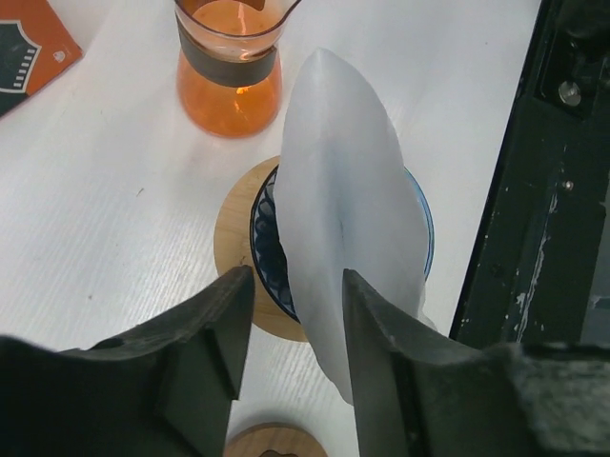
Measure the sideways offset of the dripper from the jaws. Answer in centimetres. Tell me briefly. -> 2.1 cm to the right, more or less.
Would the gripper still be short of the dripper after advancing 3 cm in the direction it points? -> Nope
